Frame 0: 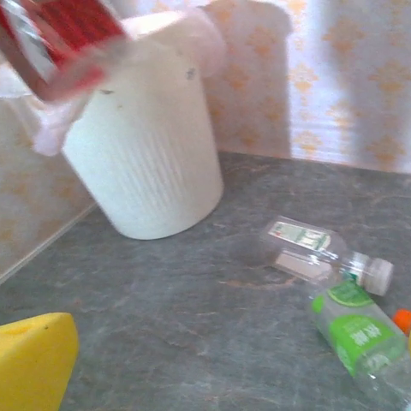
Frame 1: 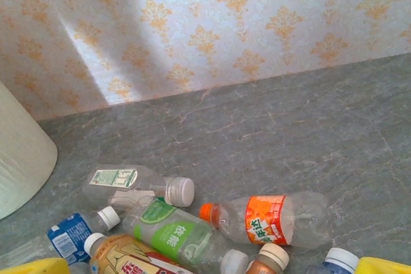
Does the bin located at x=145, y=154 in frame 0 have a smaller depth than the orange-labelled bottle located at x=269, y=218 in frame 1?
no

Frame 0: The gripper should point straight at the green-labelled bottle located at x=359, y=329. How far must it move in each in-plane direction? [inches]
4.3 inches to the right / 6.7 inches down

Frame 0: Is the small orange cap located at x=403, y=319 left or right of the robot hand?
right

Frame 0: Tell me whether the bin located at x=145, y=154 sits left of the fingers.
yes

